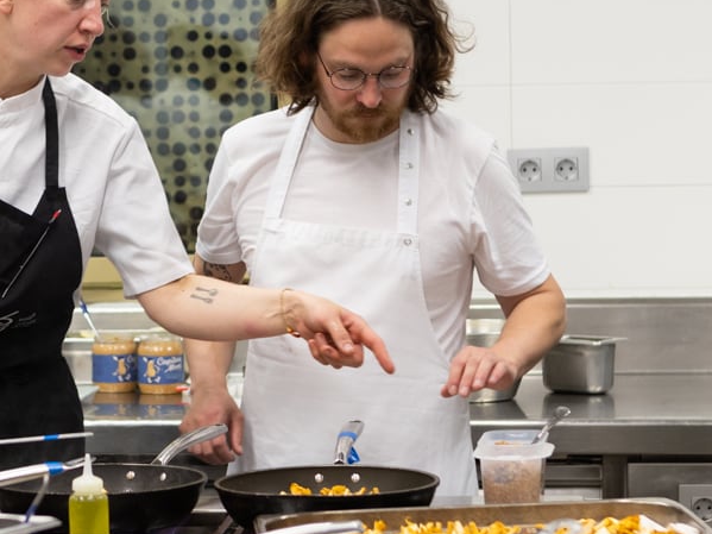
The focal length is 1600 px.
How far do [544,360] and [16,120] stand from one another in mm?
1441

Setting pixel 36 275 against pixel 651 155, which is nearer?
pixel 36 275

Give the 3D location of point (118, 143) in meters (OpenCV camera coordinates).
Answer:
(-0.40, -0.21, 2.65)

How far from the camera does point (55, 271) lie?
2584mm

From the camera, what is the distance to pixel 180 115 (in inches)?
155

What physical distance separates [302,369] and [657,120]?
1.55 meters

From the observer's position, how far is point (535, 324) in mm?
2646

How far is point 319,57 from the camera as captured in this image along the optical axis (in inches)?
99.9

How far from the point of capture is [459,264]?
8.70ft

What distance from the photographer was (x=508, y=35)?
12.5ft

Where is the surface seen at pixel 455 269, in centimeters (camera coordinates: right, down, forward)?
(16, 0, 265)

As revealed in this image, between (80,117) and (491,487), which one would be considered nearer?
(491,487)

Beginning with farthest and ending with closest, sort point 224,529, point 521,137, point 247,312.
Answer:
point 521,137, point 247,312, point 224,529

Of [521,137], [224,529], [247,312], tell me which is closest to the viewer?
[224,529]

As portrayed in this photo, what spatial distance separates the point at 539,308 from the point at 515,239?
0.41 feet

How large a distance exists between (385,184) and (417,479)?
660 millimetres

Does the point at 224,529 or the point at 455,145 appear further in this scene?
the point at 455,145

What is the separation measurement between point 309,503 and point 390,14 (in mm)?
844

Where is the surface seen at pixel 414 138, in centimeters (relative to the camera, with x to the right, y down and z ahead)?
(9, -21, 263)

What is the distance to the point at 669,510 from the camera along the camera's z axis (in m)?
2.02

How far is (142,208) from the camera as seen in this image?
2647mm

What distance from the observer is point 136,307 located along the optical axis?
12.6 ft

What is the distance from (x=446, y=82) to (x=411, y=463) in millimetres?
633
